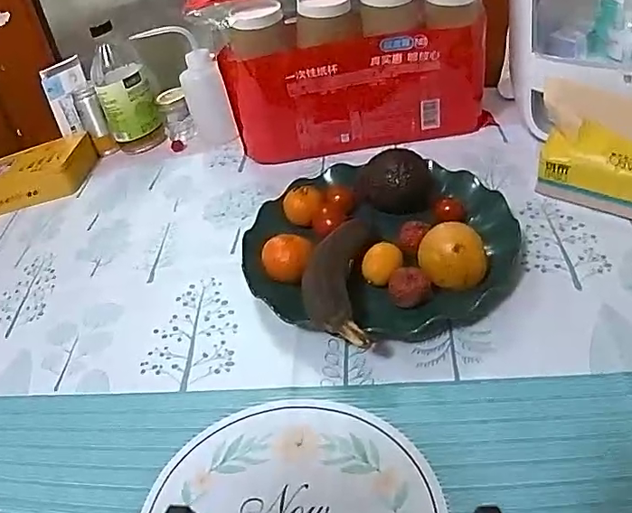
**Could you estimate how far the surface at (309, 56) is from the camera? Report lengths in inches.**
21.5 inches

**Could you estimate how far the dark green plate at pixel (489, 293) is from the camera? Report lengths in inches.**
17.0 inches

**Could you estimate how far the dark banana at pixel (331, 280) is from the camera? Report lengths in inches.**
16.1 inches

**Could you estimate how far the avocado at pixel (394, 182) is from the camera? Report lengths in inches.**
19.6 inches

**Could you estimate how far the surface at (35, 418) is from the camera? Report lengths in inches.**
16.3 inches

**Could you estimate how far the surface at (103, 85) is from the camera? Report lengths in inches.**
27.4 inches

